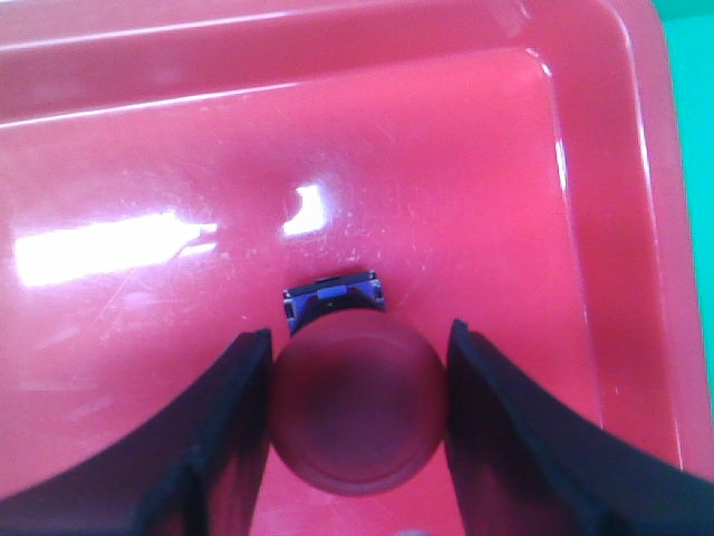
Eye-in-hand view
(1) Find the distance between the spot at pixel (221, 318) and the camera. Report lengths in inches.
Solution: 7.1 in.
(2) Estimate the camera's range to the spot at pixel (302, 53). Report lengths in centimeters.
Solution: 16.9 cm.
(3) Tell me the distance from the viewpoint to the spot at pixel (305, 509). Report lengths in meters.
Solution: 0.189 m.
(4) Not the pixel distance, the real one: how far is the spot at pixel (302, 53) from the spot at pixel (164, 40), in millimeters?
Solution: 40 mm.
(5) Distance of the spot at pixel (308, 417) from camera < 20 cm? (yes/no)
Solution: Yes.
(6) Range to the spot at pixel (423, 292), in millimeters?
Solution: 193 mm.
